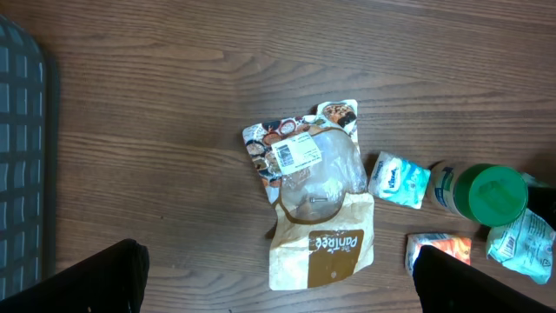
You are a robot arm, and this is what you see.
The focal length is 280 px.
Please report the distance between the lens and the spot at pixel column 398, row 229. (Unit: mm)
The depth is 379 millimeters.

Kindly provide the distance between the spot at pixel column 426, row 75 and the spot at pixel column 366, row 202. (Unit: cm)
It's about 18.7 centimeters.

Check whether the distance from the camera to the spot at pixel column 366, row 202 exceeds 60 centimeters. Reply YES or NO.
NO

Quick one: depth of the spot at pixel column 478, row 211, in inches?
11.6 inches or so.

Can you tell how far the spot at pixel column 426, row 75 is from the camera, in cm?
It's roughly 36.9 centimeters from the lens.

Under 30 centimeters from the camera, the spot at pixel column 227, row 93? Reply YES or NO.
NO

